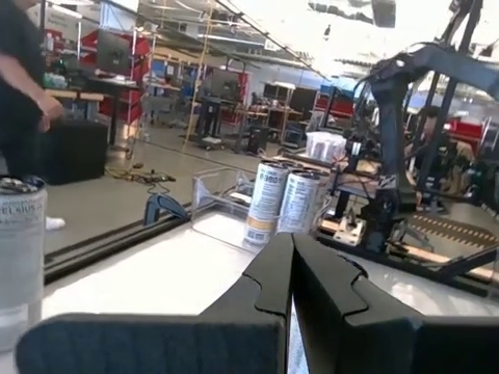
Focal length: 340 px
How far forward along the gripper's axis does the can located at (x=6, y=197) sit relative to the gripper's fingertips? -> 6.2 inches
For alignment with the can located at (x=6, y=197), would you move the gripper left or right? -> left
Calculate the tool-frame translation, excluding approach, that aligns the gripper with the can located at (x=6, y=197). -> 8.7 inches to the left; 1.7 inches down
